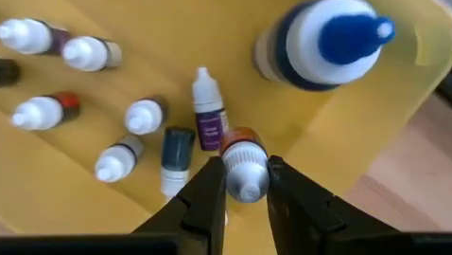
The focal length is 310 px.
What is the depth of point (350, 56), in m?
0.086
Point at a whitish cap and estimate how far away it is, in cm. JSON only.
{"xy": [244, 177], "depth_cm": 9.3}
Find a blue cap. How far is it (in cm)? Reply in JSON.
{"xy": [327, 40], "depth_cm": 8.9}
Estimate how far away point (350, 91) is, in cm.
18.6
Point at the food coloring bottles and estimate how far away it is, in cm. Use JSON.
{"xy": [84, 54], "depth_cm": 14.8}
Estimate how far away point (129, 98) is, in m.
0.192
